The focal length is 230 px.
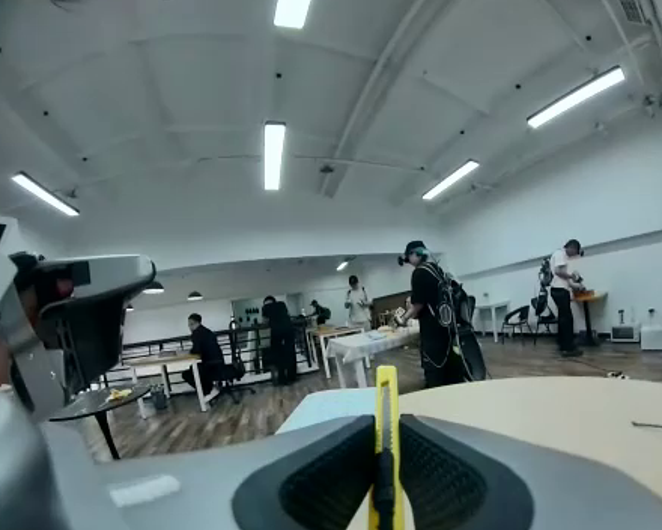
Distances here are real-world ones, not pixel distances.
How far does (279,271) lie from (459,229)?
4.789 m

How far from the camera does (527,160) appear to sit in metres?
2.880

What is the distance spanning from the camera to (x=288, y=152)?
3622 mm

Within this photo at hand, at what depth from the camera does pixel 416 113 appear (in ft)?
9.030

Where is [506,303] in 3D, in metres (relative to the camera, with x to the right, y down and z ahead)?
(3.473, 0.684, 3.615)

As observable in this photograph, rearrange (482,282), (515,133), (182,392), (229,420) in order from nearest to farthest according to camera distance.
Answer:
(229,420) < (515,133) < (182,392) < (482,282)

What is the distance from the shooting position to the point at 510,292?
11.914ft

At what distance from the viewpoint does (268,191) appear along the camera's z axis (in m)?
4.410

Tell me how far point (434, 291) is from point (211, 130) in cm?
356.0

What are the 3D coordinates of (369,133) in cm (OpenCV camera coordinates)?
(48.1, -193.1, 312.7)

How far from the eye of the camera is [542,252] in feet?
9.471

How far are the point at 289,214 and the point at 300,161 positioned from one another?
1022 millimetres

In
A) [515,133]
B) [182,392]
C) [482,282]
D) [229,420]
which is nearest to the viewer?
[229,420]

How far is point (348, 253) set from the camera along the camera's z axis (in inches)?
182.57

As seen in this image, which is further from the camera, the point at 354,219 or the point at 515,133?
the point at 354,219

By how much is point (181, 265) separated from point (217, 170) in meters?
1.688

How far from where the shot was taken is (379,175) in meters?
4.170

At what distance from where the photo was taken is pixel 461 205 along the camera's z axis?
15.357ft

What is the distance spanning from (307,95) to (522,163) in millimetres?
3576

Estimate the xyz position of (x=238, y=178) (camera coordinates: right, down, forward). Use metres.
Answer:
(-1.680, -1.554, 4.069)

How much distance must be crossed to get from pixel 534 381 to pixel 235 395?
367.6 cm

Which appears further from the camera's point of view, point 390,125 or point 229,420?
point 390,125
